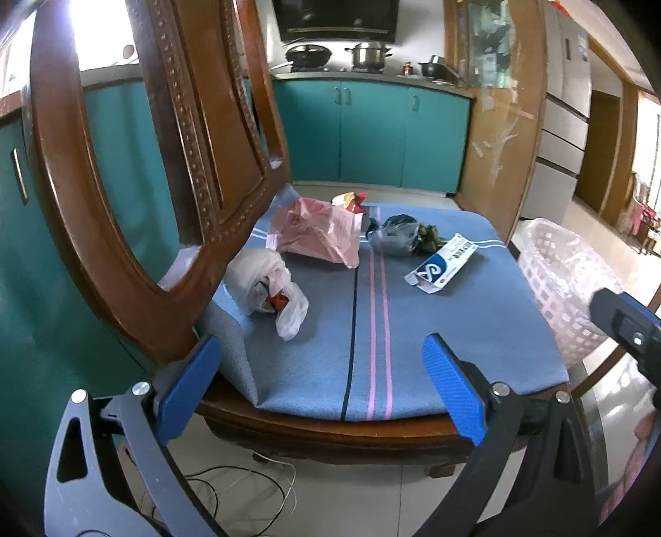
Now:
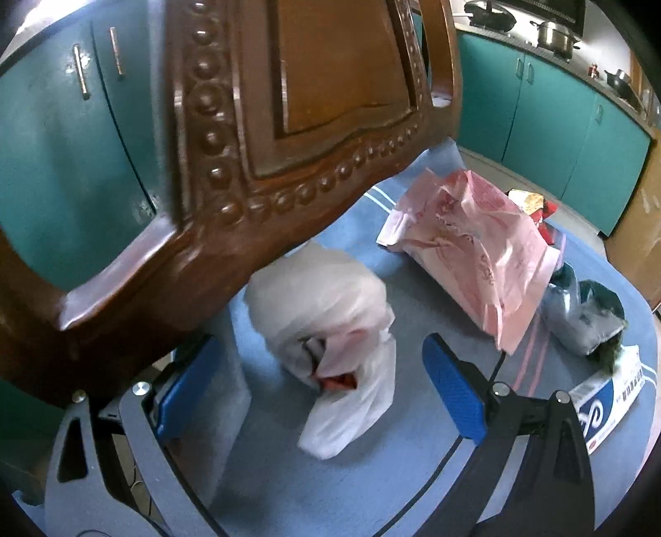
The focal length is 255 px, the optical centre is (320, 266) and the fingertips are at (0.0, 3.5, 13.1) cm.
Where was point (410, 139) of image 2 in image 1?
[266, 193]
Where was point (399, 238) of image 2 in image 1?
[276, 246]
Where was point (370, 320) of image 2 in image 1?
[280, 265]
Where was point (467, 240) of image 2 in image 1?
[310, 229]
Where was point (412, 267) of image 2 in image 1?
[288, 255]
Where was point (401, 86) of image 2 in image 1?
[255, 166]
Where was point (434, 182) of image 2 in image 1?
[284, 211]
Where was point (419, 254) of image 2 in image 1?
[290, 247]
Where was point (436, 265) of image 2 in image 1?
[300, 248]
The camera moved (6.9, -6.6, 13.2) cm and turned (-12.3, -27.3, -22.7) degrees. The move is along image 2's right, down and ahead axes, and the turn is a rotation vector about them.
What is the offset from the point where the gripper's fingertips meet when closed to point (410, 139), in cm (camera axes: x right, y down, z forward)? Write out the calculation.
Same point in image 1: (266, 193)
Lens distortion: too large to triangulate
Depth by eye ~ 16.3 cm
Right of the camera ~ 6.7 cm
Down from the camera ~ -9.4 cm
Offset = (right, down, depth) - fingertips = (6.7, -9.4, 16.3) - (0.0, 3.5, 13.1) = (6.7, -12.9, 3.2) cm
Between the fingers? no
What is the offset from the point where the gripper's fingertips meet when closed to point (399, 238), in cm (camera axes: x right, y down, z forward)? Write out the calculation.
Same point in image 1: (276, 246)
Lens distortion: small
With the camera's turn undone = (276, 246) rotated by (12.3, 27.3, 22.7) degrees = (423, 196)
Disparity in y = 196 - 238 = -42 px
Pixels from centre = 196 - 266 = -70 px
Depth = (focal length * move down - pixels from centre * move ahead) / disparity = (255 * (-6.6) - (-70) * 13.2) / (-42) = (-1683 - (-924)) / (-42) = -759 / (-42) = 18.1 cm
Right of the camera ~ 5.8 cm
Down from the camera ~ -2.0 cm
Offset = (right, down, depth) - fingertips = (5.8, -2.0, 18.1) - (0.0, 3.5, 13.1) = (5.8, -5.5, 5.0) cm
Between the fingers? no
